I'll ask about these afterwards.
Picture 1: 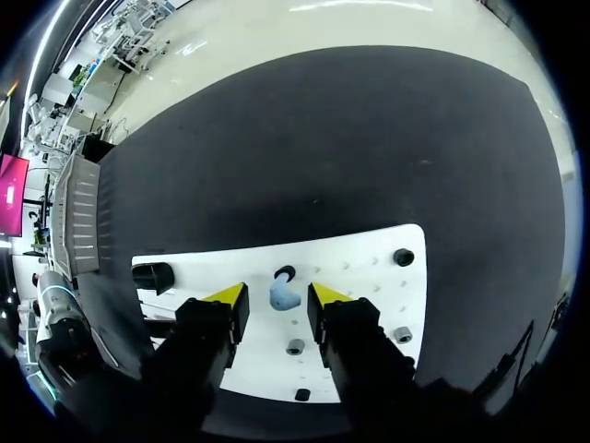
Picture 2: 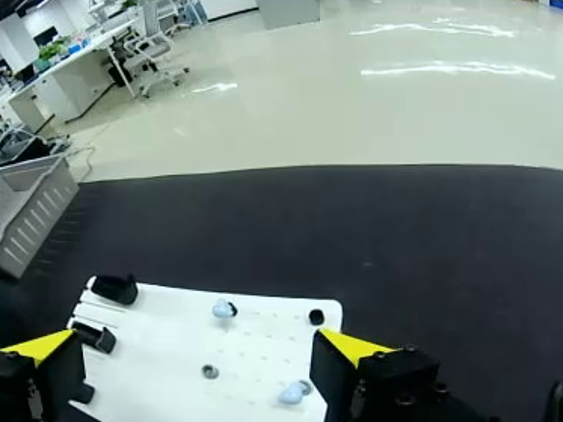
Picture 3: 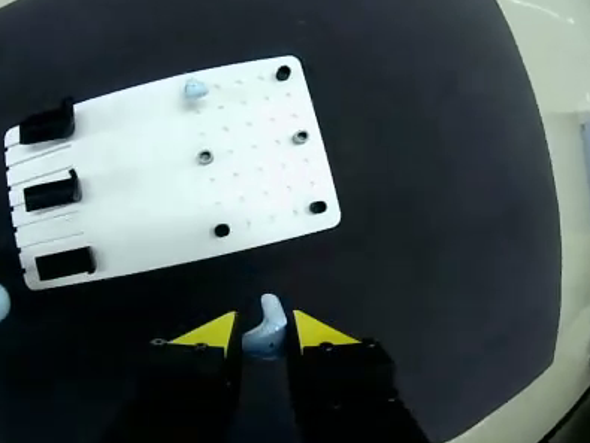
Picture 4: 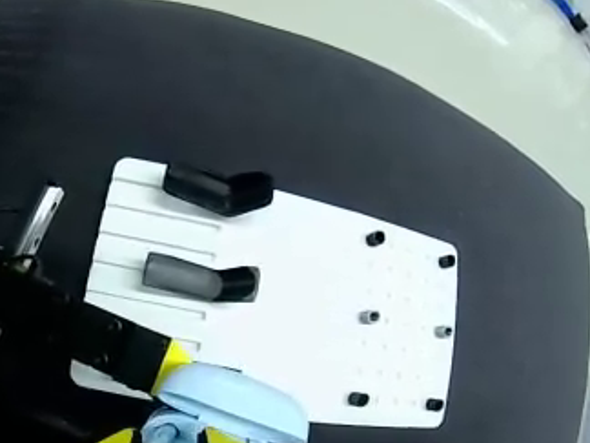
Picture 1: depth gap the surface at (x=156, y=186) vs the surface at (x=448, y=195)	7.8 cm
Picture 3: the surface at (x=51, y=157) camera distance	21.5 cm
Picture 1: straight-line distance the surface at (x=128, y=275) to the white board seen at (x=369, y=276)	28.8 cm
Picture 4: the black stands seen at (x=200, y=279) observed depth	22.0 cm
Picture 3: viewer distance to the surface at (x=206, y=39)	24.9 cm
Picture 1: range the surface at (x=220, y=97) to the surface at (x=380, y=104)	15.7 cm
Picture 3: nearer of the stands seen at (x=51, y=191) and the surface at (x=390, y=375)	the surface at (x=390, y=375)
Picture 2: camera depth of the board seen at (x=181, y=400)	22.6 cm
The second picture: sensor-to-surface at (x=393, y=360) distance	7.6 cm
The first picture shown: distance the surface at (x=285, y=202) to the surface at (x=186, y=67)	208.2 cm
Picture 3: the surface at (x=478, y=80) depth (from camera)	31.6 cm
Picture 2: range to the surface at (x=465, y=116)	158.6 cm
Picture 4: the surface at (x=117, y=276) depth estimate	22.1 cm
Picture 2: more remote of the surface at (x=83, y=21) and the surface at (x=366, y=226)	the surface at (x=83, y=21)
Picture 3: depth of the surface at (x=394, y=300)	28.8 cm
